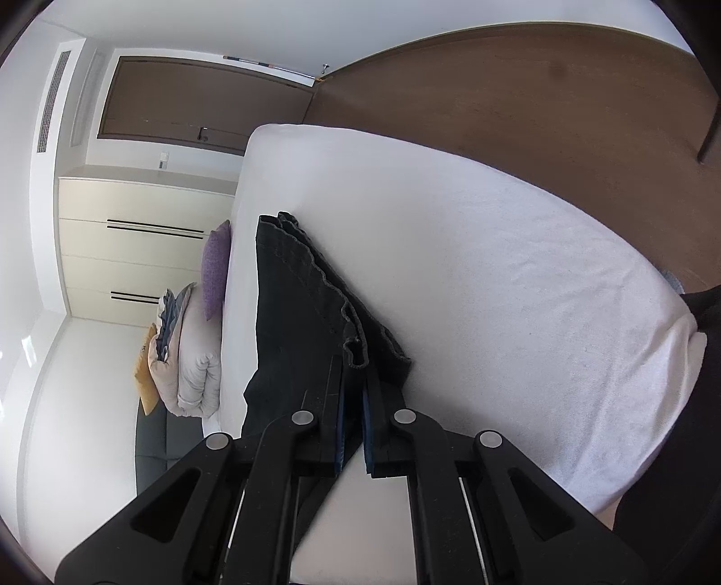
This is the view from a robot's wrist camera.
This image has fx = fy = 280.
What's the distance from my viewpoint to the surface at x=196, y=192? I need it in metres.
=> roughly 2.47m
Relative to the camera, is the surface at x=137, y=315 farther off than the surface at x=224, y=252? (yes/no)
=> yes
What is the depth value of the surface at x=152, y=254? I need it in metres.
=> roughly 2.40m
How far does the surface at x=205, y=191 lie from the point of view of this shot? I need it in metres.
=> roughly 2.52m
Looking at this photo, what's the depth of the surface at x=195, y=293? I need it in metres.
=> roughly 1.74m
